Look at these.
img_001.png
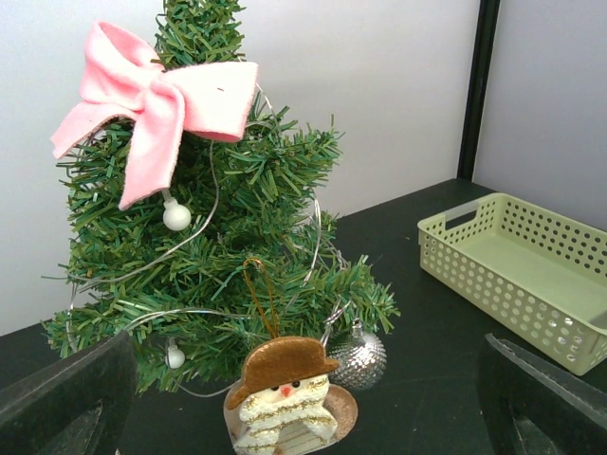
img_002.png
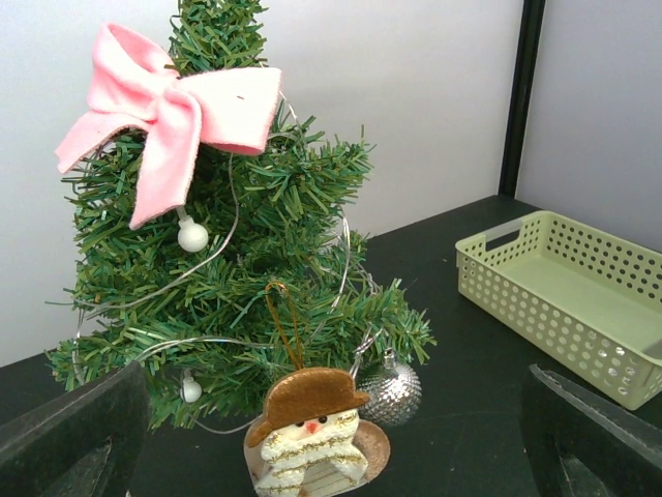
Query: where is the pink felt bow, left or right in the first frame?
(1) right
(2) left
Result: 2
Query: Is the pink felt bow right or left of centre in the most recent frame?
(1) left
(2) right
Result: 1
